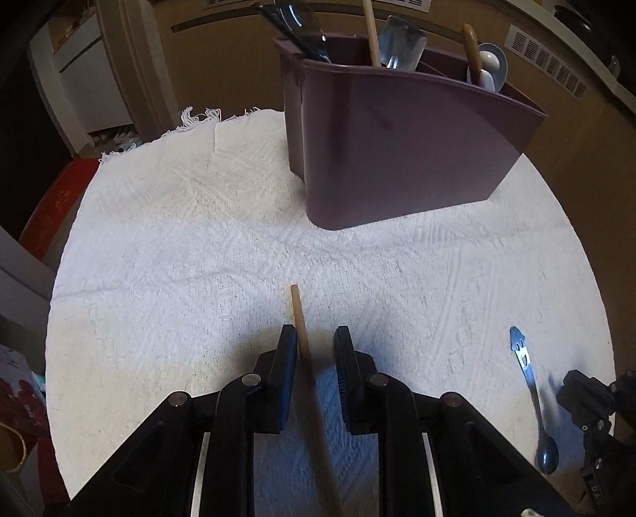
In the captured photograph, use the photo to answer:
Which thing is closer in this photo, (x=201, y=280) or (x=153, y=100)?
(x=201, y=280)

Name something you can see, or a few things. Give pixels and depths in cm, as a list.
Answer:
- wooden chopstick (302, 322): 13.0 cm
- purple utensil caddy (397, 139): 9.8 cm

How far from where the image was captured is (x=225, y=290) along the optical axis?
13.5 centimetres

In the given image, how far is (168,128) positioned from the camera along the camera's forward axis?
67.8cm

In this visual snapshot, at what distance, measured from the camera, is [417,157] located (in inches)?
4.41

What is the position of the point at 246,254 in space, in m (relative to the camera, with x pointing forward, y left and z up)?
(0.146, 0.043, 0.010)

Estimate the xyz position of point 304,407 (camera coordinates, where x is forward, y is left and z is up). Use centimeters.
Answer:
(11.0, 0.6, -6.9)

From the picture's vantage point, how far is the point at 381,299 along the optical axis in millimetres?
137

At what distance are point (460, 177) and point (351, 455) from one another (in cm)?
18.2

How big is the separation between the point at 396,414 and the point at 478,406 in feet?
0.32

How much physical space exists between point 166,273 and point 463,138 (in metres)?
0.20

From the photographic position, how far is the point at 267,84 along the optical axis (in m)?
0.57

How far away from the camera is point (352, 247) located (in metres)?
0.15

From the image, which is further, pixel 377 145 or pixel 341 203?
pixel 341 203

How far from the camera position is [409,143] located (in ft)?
0.33

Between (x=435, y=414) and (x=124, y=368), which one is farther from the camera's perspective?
(x=124, y=368)

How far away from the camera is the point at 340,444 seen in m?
0.10

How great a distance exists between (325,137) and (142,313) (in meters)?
0.15
